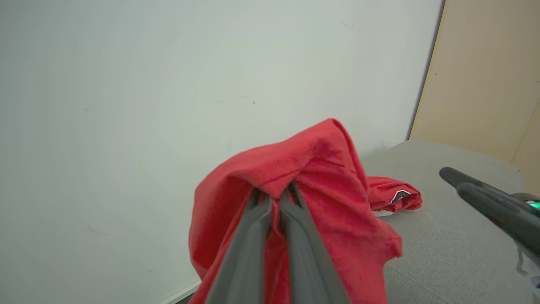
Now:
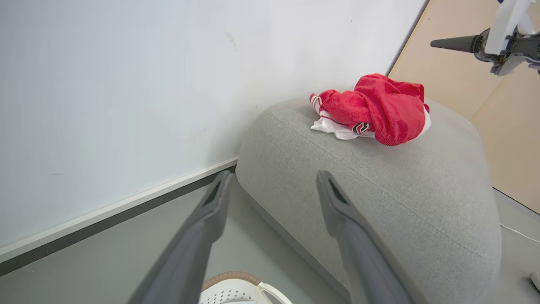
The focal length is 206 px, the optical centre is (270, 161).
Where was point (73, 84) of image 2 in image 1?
[164, 214]
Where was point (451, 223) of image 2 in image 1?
[459, 294]
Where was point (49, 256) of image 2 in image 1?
out of view
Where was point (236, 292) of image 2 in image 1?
out of view
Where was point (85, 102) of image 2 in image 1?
[170, 222]
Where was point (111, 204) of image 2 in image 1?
[183, 290]
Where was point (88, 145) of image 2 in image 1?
[171, 248]
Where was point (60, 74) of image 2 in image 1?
[158, 210]
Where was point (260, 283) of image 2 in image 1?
out of view
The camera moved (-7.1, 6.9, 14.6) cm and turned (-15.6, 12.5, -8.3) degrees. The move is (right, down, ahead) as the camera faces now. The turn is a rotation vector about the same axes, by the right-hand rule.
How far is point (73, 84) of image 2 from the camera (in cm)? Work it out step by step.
In image 1: (164, 214)
Lens distortion: too large to triangulate
Depth ≈ 29.3 cm
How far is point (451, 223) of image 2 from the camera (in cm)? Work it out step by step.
In image 1: (459, 294)
Lens distortion: too large to triangulate
Depth ≈ 31.9 cm
